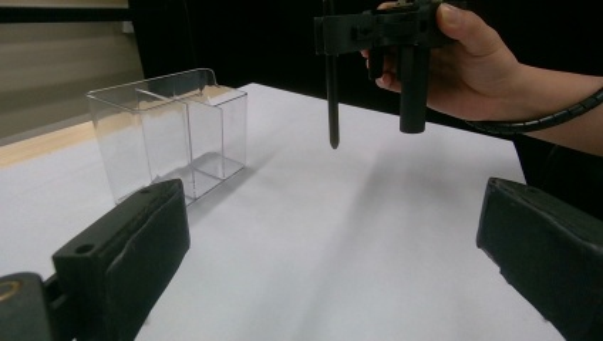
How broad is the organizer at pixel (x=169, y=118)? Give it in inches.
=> It's about 5.1 inches across.
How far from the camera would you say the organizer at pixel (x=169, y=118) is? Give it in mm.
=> Depth: 230 millimetres.
